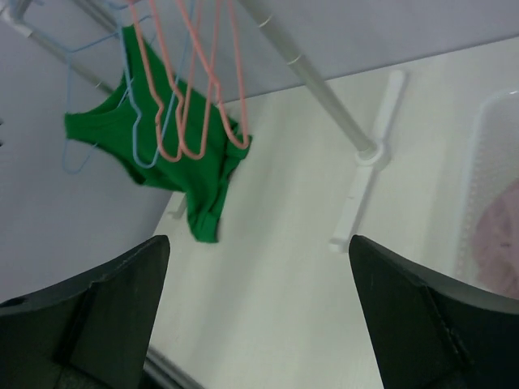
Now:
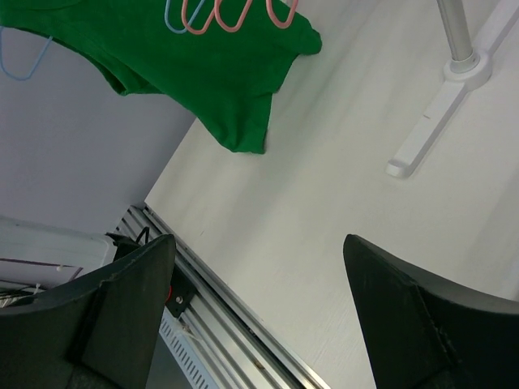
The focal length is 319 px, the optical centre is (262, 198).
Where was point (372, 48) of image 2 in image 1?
[299, 145]
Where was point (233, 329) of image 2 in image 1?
out of view
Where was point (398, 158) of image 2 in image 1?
[337, 236]
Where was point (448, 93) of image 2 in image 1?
[362, 176]
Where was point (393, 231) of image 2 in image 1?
[347, 303]
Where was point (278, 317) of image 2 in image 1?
out of view
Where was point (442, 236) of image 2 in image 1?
hidden
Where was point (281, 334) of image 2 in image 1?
out of view
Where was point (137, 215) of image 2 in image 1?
hidden
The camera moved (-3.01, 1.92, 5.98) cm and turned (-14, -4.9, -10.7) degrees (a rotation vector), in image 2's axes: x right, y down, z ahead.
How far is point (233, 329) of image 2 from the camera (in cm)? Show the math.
In image 1: out of view, so can't triangulate
Depth ≈ 52.9 cm
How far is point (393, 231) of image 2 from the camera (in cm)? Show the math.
In image 1: (347, 303)
Lens distortion: small
Without the rotation = (347, 303) rotated by (14, 4.9, 10.7) degrees = (358, 239)
Parallax in x = 358 - 393 = -35 px
Pixels from centre = 358 - 262 = 96 px
Depth = (focal length × move right - pixels from centre × move ahead) / parallax = (319 × (-3.01) - 96 × 5.98) / (-35) = (-960.19 - 574.08) / (-35) = -1534.27 / (-35) = 43.8 cm
